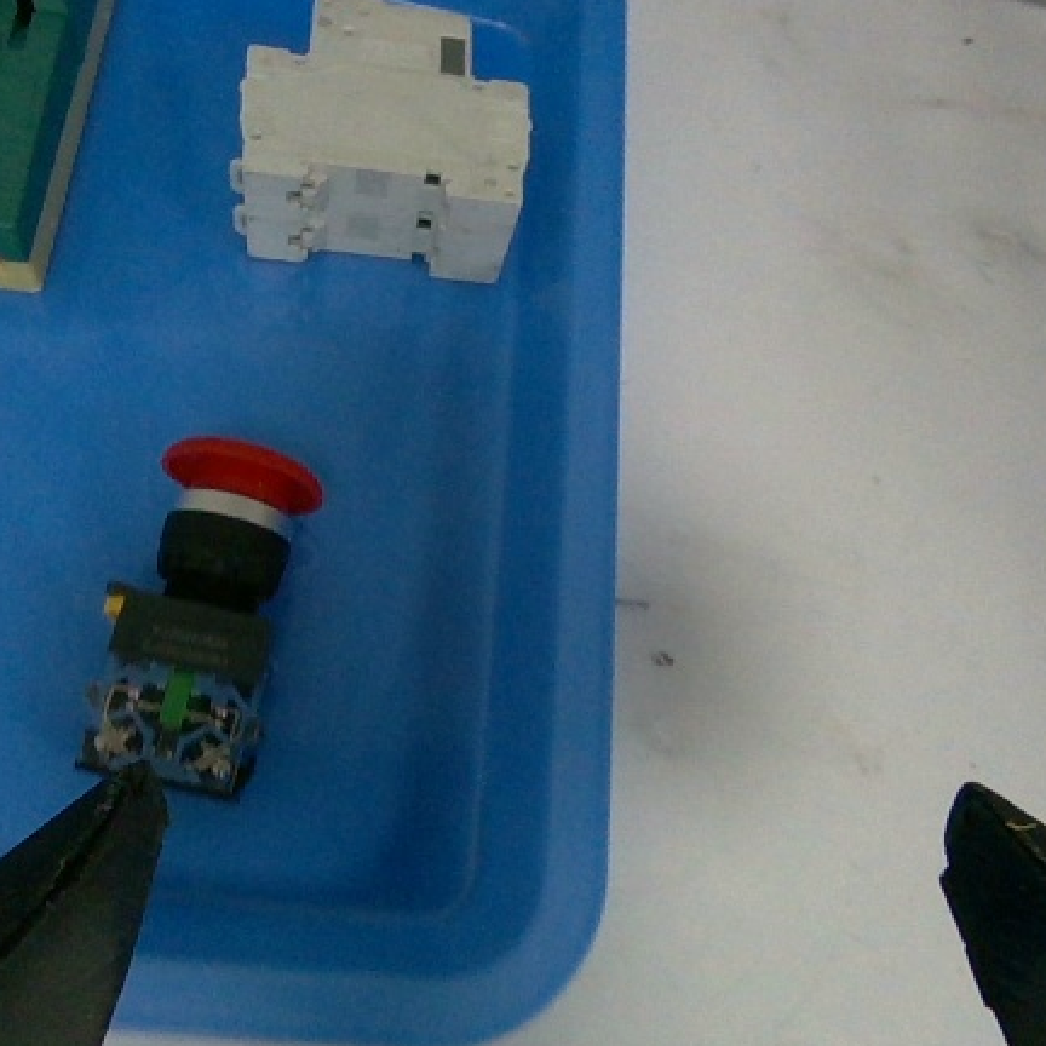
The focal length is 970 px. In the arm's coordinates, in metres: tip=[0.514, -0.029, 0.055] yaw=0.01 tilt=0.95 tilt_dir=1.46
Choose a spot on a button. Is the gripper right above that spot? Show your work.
Button: at (199, 616)
Spot straight below the gripper: (385, 895)
Offset right in the picture ≈ -0.045 m
Offset up in the picture ≈ 0.051 m
Picture right, in the arm's axes = (cos(yaw), sin(yaw)) = (cos(0.01), sin(0.01)) = (1.000, 0.010)
Picture up, in the arm's axes = (-sin(yaw), cos(yaw)) = (-0.010, 1.000)
Move = offset right · picture right + offset up · picture up = -0.045 · (1.000, 0.010) + 0.051 · (-0.010, 1.000) = (-0.046, 0.051) m
Goal = tip + move = (0.514, -0.029) + (-0.046, 0.051) = (0.468, 0.022) m
Length of the move = √((-0.046)² + 0.051²) = 0.069 m
Lined up (within 0.02 m)? 0.069 ≥ 0.02, so no
